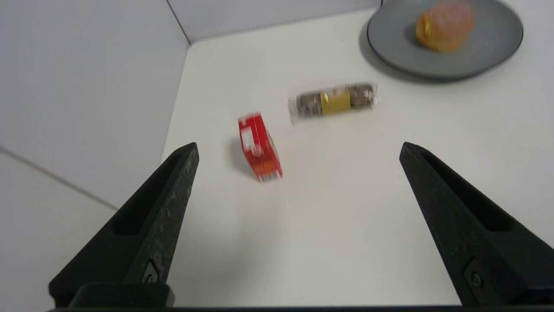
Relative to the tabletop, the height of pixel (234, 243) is 0.0 centimeters.
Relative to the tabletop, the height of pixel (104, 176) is 9.7 centimeters.
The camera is 34.9 centimeters above the tabletop.
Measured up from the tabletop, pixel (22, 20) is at 24.4 centimeters.
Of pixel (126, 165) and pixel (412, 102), pixel (126, 165) is higher.
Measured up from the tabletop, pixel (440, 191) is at 25.4 centimeters.
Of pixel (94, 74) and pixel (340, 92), pixel (94, 74) is higher.
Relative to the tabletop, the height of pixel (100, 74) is 15.4 centimeters.
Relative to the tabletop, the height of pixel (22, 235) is 15.8 centimeters.
